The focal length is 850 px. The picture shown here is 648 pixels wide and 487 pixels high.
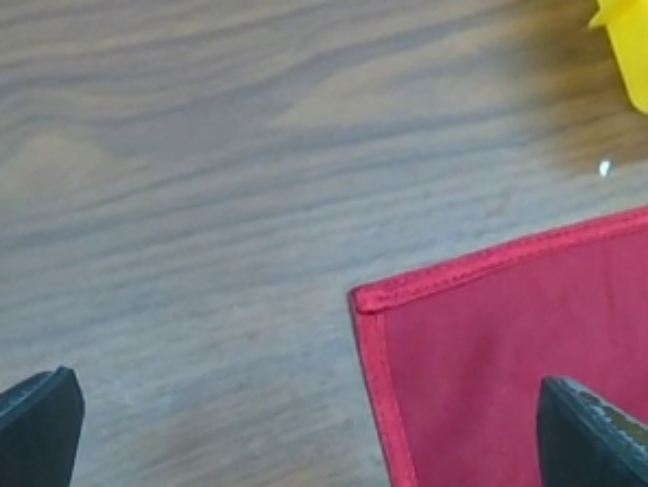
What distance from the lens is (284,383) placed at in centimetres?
28.7

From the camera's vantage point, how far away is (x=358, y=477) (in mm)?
283

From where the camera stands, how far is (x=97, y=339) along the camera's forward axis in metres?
0.283

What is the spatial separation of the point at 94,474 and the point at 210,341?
0.184ft

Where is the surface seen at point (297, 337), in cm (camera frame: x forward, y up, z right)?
(29.0, -3.2, -0.9)

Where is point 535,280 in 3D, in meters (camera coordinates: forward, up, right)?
(0.302, -0.013, 0.076)

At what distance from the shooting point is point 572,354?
0.298 metres

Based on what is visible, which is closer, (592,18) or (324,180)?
(324,180)

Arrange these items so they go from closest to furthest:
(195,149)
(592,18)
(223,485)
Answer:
1. (223,485)
2. (195,149)
3. (592,18)

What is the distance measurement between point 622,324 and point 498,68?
0.342 feet

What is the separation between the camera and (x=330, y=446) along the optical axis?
284 mm

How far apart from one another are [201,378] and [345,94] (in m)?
0.112

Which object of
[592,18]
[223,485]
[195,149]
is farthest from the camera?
[592,18]

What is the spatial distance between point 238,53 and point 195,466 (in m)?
0.144

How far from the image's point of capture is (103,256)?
28.9 centimetres

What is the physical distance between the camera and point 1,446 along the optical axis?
0.116m

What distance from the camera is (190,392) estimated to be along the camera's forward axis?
283 mm

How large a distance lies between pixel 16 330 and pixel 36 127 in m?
0.070

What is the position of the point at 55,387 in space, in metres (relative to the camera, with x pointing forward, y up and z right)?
(0.139, -0.023, -0.043)

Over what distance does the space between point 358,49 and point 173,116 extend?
7.2 cm

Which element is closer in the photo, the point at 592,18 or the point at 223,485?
the point at 223,485

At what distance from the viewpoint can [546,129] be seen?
1.029 feet
